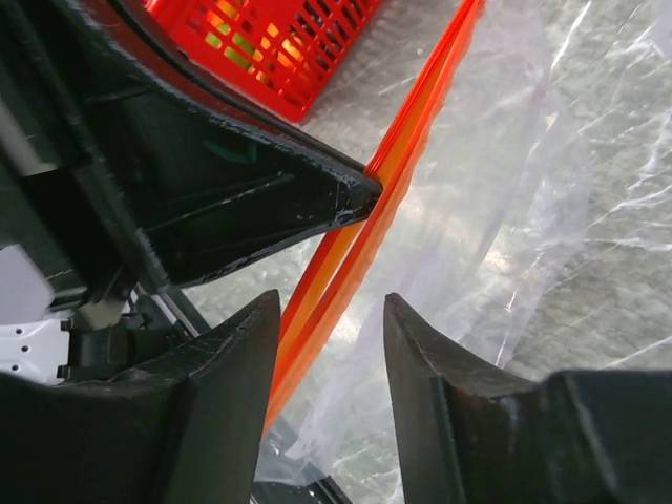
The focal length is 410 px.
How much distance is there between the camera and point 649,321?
0.324m

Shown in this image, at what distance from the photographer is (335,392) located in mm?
437

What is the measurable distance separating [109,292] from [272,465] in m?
0.401

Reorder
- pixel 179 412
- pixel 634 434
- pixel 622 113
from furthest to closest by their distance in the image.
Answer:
pixel 622 113 → pixel 179 412 → pixel 634 434

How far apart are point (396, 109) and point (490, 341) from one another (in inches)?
10.93

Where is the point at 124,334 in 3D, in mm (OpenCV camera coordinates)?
(-254, 98, 475)

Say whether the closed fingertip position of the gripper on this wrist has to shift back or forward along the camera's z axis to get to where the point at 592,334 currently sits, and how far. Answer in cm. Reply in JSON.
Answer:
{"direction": "forward", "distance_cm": 19.0}

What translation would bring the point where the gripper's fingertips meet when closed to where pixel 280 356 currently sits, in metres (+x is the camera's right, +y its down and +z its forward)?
(-0.021, 0.026, 0.023)

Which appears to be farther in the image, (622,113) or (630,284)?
(622,113)

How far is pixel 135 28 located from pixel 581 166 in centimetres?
37.6

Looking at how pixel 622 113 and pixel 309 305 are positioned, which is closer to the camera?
pixel 309 305

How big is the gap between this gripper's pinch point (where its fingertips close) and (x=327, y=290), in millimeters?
14

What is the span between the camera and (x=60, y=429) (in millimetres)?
42

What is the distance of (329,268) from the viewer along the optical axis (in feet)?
0.529

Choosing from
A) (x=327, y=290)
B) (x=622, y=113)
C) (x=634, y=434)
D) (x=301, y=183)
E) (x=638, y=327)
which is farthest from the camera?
(x=622, y=113)

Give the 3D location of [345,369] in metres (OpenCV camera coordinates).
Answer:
(0.002, 0.126, 0.437)

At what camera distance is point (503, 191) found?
0.401m

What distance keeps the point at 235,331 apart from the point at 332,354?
35.9 cm

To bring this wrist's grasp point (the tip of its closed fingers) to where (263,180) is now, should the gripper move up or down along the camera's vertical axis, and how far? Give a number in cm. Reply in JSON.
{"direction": "up", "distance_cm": 4.1}

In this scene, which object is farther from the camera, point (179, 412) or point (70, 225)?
point (70, 225)

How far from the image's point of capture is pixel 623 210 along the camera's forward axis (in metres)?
0.349

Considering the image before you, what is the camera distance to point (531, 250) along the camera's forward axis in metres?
0.377

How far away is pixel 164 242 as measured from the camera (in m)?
0.133

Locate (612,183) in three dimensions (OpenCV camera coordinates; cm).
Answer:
(23.5, -5.8, 35.7)

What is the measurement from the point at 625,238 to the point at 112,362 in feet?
1.704

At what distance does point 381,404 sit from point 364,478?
2.84 inches

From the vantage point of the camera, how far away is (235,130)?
121mm
